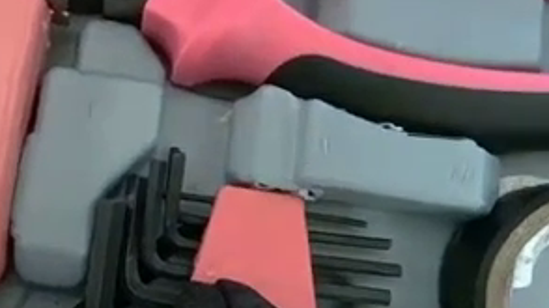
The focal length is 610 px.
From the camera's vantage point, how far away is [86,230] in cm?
10.6

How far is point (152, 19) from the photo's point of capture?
12.3 cm

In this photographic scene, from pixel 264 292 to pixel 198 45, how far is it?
0.163 ft

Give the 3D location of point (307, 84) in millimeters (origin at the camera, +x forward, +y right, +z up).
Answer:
(127, 6, 14)

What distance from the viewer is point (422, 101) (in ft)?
0.426

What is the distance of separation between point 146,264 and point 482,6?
0.091m

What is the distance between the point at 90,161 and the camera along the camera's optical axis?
11.0cm

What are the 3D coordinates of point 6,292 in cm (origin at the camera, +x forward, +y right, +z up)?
(10.7, -5.1, -2.6)

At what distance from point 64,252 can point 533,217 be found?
9.0 cm

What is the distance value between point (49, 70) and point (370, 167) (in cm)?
6.7

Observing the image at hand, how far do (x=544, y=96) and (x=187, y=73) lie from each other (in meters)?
0.073

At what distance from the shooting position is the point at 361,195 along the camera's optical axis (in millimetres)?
122

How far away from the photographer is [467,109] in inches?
5.18

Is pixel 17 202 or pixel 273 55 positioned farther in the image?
pixel 273 55

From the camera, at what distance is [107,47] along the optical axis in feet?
0.399

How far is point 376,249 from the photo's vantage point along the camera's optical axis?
128mm

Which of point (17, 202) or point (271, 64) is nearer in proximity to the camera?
point (17, 202)

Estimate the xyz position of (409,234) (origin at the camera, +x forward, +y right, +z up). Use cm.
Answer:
(13.1, 2.7, -1.7)

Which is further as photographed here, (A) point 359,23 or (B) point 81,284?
(A) point 359,23

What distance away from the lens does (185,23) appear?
0.121 metres

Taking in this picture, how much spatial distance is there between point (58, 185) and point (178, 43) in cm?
3.7
